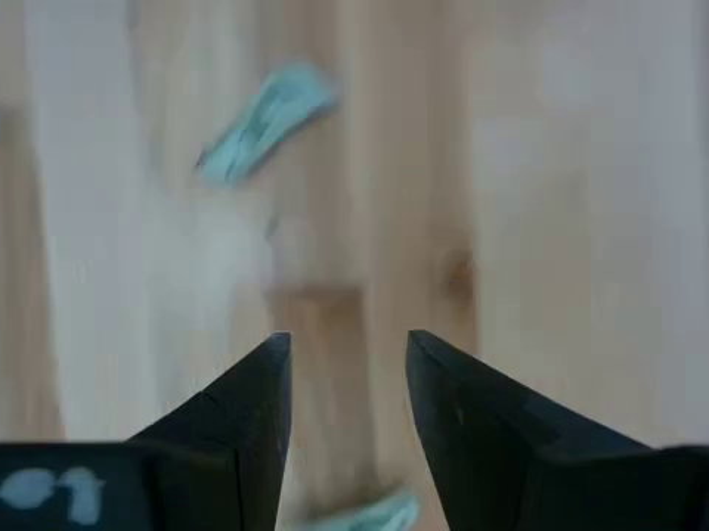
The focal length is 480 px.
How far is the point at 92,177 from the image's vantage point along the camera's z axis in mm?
188

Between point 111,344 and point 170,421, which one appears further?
point 111,344

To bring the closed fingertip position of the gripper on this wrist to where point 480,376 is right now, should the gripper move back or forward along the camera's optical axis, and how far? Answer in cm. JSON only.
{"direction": "back", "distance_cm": 2.7}

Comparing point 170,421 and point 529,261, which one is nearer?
point 170,421

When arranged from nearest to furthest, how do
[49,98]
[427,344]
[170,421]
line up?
1. [170,421]
2. [427,344]
3. [49,98]

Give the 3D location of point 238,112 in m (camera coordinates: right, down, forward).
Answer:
(-0.047, -0.061, 0.188)

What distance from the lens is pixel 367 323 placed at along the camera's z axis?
0.624 ft

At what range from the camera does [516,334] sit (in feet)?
0.627

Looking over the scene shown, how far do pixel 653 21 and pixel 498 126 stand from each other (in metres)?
0.068

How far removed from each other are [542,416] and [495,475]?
0.035 feet

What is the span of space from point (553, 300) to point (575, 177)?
47 millimetres

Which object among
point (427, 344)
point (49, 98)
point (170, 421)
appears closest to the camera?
point (170, 421)

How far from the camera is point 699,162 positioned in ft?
0.624

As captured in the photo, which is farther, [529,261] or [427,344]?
[529,261]

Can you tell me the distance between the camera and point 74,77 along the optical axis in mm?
187

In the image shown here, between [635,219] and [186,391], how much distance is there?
188 mm

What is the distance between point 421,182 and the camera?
189 mm

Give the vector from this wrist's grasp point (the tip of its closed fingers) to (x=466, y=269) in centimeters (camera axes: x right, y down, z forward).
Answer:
(4.3, -1.9, 8.1)

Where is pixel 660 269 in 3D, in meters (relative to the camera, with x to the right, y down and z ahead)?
(0.115, 0.001, 0.191)

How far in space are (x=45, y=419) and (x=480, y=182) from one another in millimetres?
204

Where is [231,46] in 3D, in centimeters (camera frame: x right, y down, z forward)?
(-4.9, -8.8, 18.7)

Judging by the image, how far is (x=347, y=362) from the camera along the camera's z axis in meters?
0.191

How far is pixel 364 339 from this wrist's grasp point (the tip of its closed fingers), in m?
0.081

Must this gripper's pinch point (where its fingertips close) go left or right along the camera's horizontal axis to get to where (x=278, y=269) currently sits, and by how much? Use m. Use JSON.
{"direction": "left", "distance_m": 0.031}

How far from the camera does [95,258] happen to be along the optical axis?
7.43 inches

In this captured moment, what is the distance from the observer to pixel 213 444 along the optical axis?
0.057 metres
